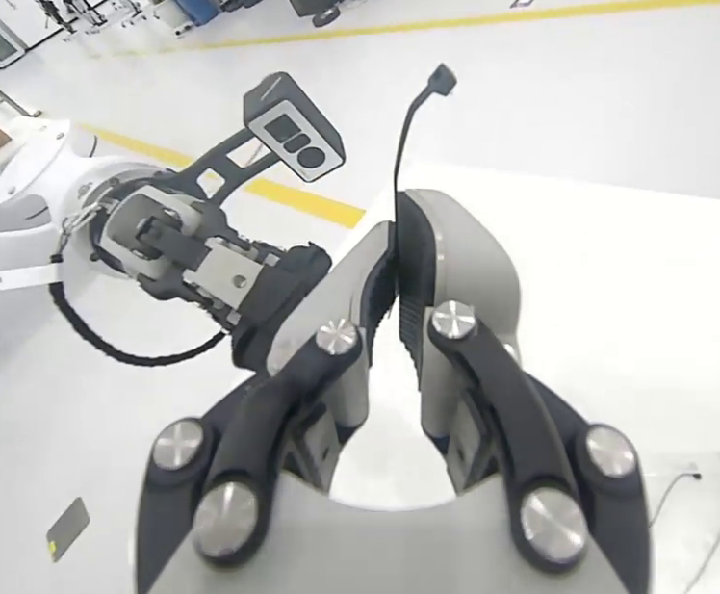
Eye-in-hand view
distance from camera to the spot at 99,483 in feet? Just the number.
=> 5.4
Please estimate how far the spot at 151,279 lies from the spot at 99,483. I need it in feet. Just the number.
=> 5.5
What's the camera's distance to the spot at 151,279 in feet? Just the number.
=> 0.9
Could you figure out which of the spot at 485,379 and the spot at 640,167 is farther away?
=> spot at 640,167
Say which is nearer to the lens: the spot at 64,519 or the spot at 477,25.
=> spot at 64,519
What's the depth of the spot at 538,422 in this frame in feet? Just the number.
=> 0.2
